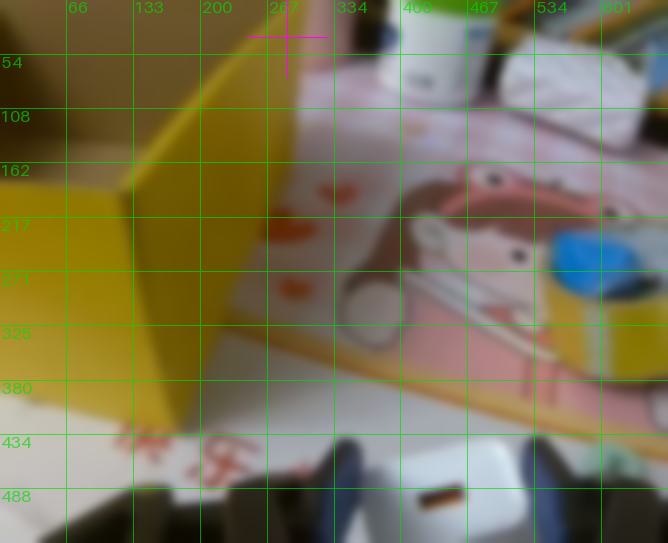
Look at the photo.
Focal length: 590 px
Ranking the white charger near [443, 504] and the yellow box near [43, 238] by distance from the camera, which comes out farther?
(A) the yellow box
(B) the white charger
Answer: (A)
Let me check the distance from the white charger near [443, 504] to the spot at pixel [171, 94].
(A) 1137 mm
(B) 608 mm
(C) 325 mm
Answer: (C)
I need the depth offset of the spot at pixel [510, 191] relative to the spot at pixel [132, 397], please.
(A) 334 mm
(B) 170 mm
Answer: (B)
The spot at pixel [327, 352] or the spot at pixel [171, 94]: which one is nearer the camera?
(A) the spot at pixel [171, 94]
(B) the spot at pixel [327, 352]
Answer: (B)
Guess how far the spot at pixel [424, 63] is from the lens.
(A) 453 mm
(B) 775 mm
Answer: (A)
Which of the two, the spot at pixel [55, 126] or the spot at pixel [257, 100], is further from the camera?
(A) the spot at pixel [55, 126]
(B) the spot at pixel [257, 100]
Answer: (A)
